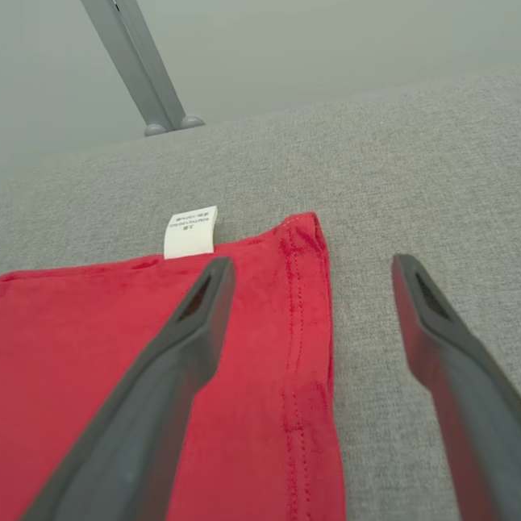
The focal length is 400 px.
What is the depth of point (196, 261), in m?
0.203
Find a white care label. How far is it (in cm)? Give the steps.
Position in the image: (191, 226)
Edges: (165, 236), (213, 229)
Size in the image = sqrt((213 - 165)**2 + (236 - 229)**2) = 49 px
Actual size ~ 2.6 cm
Distance = focal length * actual size / size in the image = 400 * 2.6 / 49 = 21.2 cm
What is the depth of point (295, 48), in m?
0.580
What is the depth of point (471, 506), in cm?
6.0
